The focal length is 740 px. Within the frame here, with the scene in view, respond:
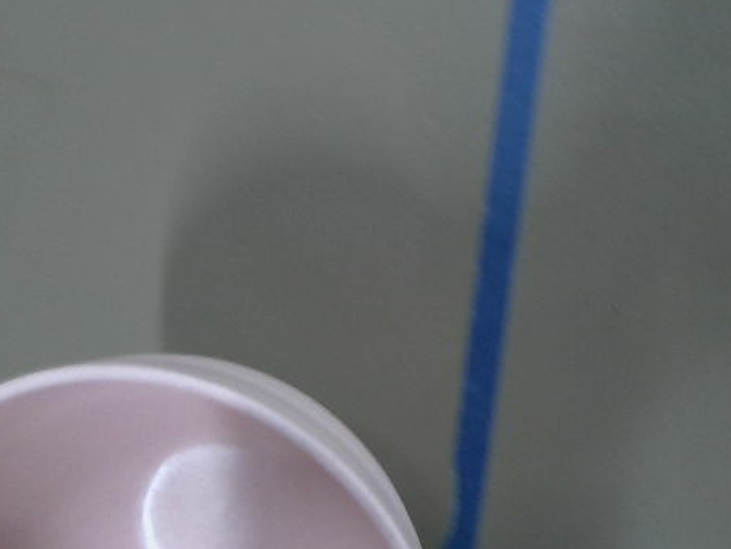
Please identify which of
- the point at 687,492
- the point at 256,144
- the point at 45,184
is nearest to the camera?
the point at 687,492

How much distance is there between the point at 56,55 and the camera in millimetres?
243

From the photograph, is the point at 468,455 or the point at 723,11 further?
the point at 468,455

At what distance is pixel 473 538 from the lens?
0.727 ft

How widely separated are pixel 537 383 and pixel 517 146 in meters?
0.07

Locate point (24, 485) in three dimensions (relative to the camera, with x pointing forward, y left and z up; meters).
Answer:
(0.187, 0.085, -0.053)

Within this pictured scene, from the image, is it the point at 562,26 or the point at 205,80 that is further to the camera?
the point at 205,80

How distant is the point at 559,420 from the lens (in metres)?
0.21

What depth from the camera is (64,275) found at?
10.08 inches

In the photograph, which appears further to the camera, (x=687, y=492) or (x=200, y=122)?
(x=200, y=122)

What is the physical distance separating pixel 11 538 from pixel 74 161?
0.12 m

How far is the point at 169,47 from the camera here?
228 mm

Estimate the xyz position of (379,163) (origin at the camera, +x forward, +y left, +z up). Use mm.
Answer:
(212, -4, 32)

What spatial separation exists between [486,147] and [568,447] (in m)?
0.09

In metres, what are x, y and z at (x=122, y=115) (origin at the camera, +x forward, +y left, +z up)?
(0.238, 0.080, 0.052)

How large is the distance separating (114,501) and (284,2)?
5.86 inches

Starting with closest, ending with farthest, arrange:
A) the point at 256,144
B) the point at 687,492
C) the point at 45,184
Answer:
the point at 687,492, the point at 256,144, the point at 45,184

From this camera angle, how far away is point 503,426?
0.699ft

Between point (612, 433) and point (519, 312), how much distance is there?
41mm

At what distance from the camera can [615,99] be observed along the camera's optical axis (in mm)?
189

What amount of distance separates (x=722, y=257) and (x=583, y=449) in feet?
0.21

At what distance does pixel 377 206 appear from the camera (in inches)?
8.45

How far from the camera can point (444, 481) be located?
22.2 cm
